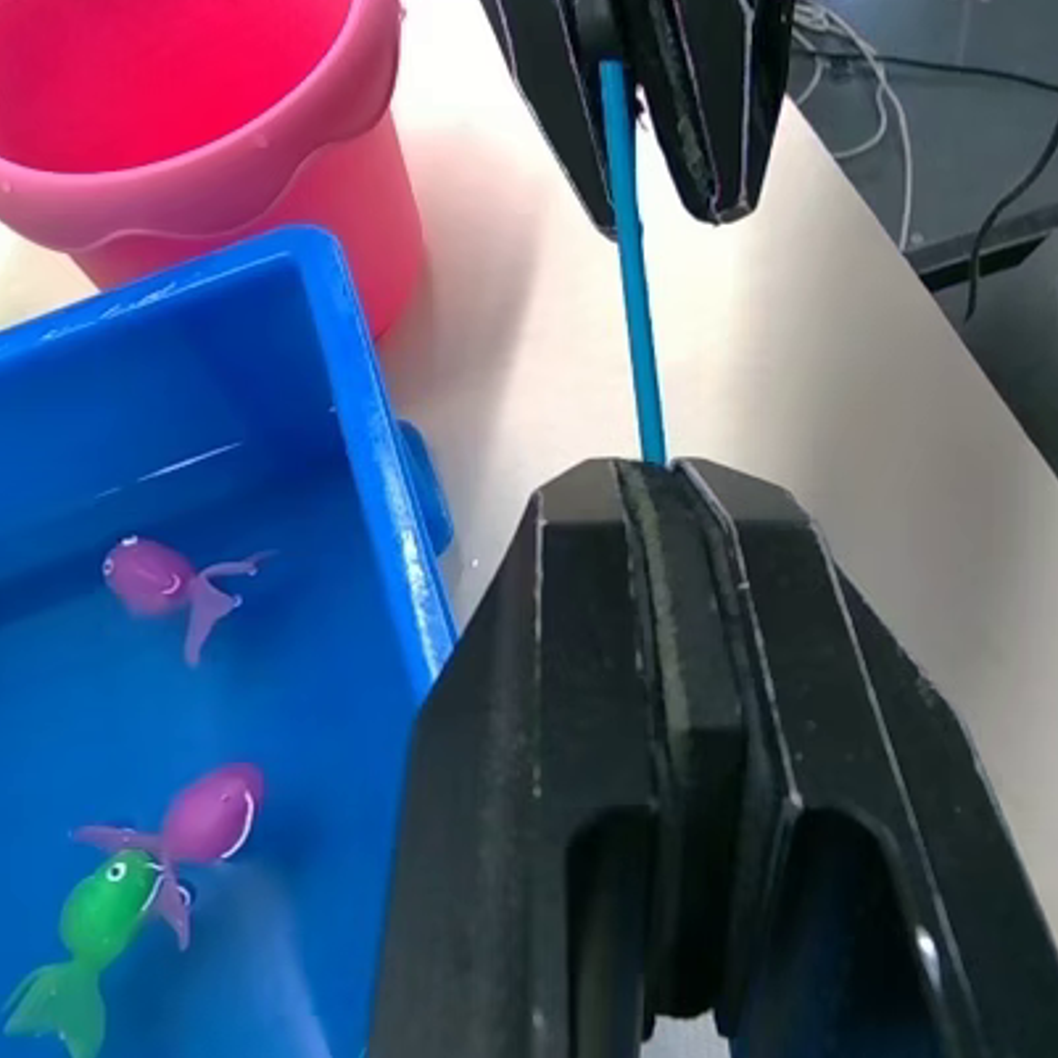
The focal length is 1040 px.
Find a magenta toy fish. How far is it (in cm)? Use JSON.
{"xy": [212, 813], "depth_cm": 22.5}
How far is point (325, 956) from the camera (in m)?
0.216
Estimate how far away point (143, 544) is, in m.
0.262
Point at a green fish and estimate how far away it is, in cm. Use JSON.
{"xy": [59, 1001], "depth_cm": 21.4}
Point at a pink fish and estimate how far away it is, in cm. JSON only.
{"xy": [154, 579], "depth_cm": 25.7}
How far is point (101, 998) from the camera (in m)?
0.215
